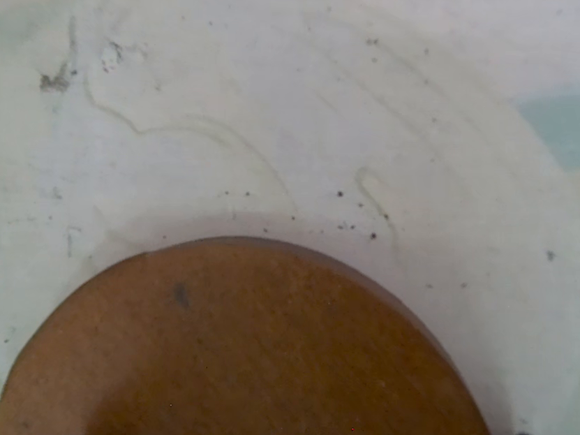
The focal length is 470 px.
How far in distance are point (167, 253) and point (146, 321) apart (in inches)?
0.50

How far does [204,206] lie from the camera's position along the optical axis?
0.339 ft

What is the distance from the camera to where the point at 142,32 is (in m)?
0.102

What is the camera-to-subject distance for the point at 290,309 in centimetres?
8.7

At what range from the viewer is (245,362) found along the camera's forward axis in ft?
0.290

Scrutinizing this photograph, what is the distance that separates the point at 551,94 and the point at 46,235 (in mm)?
112

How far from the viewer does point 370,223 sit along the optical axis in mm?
98

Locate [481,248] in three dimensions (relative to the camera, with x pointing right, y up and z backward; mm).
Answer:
(39, -6, -95)

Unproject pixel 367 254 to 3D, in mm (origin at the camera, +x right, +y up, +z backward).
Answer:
(16, -7, -99)

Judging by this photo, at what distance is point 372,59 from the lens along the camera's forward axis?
0.095 metres

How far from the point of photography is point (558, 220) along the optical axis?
3.62 inches

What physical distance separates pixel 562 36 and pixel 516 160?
24mm

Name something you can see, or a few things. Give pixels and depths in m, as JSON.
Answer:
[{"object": "plain brown disc coaster", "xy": [248, 346], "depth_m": 0.088}]

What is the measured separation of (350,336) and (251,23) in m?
0.063

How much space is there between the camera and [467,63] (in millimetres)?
92

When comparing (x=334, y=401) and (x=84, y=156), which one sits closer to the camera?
(x=334, y=401)
